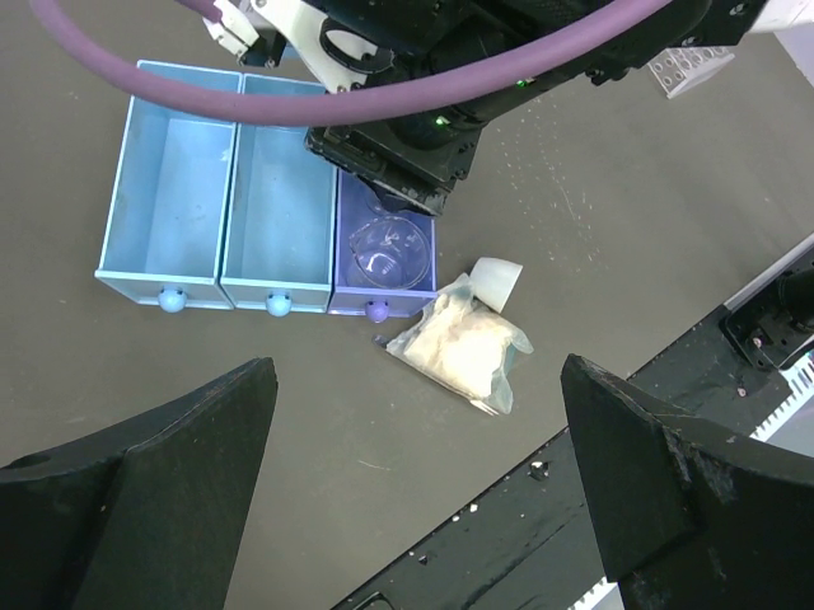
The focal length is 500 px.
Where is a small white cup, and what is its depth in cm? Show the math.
Position in the image: (492, 276)
Opposite edges: (482, 301), (501, 259)
Size in the image = sqrt((501 - 482)^2 + (301 - 259)^2) = 46 px
Real size: about 3.9 cm
Depth = focal length * real size / size in the image = 500 * 3.9 / 46 = 42.4 cm
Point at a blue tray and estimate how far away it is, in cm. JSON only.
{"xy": [171, 191], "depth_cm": 40.7}
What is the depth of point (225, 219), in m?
0.346
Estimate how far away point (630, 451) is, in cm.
10.0
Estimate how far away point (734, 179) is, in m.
0.557
